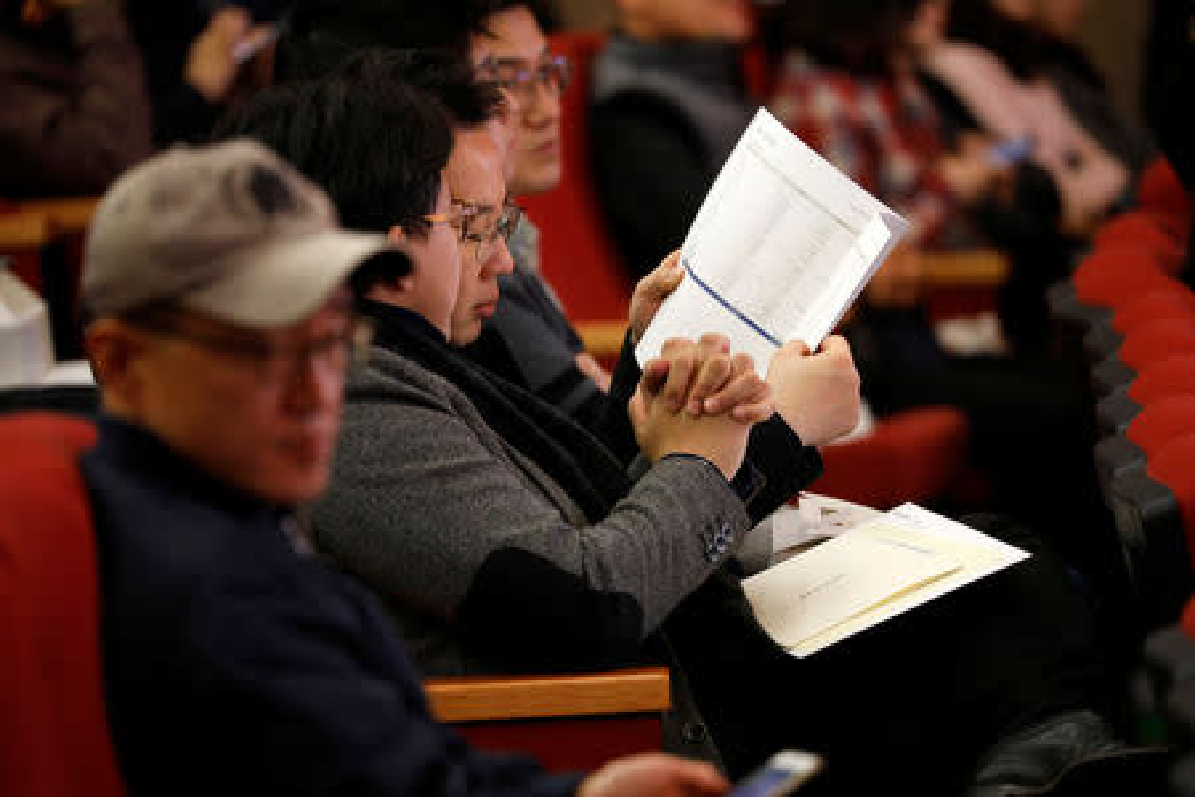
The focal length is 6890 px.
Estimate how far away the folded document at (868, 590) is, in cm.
881.3
